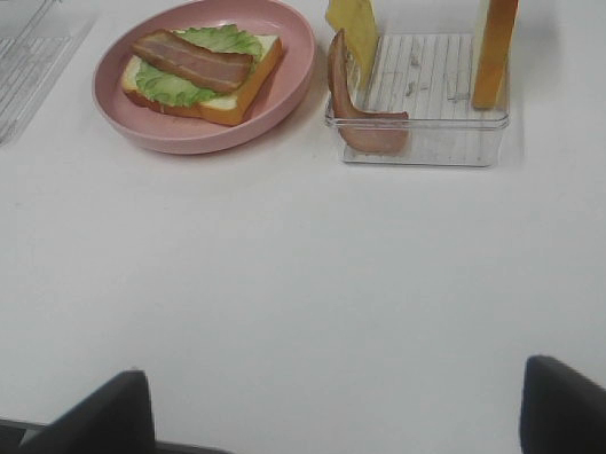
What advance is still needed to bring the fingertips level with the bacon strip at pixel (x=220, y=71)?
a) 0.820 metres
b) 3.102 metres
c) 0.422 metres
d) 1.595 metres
c) 0.422 metres
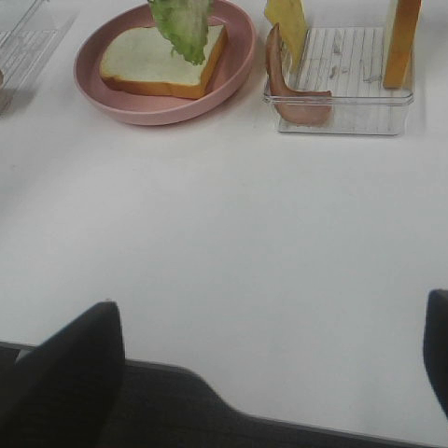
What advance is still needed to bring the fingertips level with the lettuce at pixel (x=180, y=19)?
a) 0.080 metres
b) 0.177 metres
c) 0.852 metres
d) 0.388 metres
d) 0.388 metres
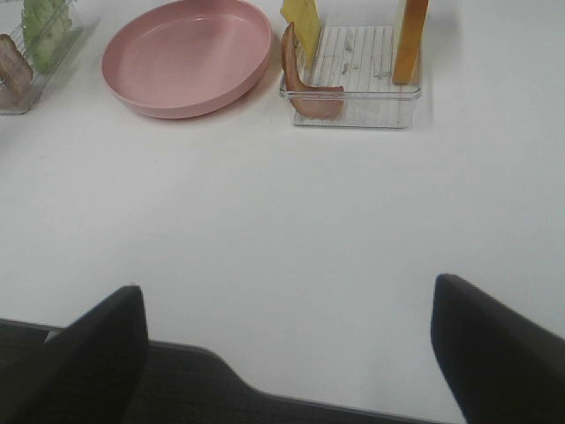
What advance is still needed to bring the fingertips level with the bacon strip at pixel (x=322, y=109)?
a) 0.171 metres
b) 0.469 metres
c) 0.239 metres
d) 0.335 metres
d) 0.335 metres
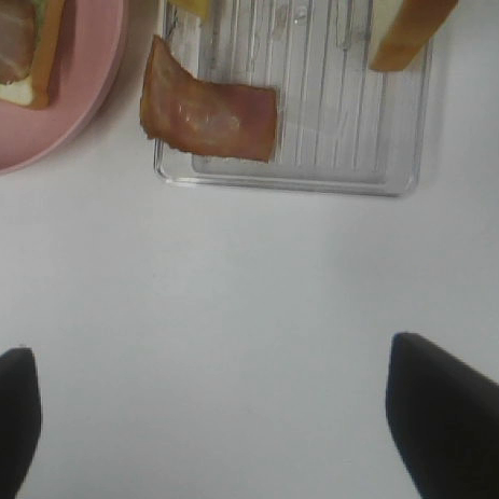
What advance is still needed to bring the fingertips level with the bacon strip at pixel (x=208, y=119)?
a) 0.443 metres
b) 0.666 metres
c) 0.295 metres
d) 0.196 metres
d) 0.196 metres
